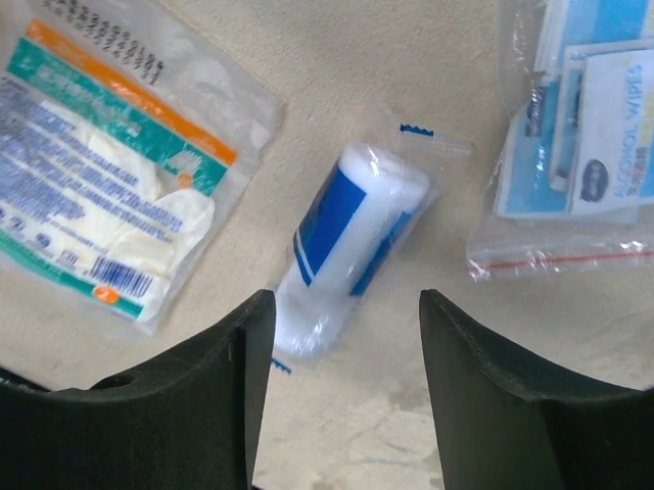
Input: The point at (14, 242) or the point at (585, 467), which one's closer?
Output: the point at (585, 467)
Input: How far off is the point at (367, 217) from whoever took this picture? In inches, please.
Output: 6 inches
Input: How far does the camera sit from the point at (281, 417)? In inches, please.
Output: 9 inches
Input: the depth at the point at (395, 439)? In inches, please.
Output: 9 inches
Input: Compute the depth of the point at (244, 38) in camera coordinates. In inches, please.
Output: 6 inches
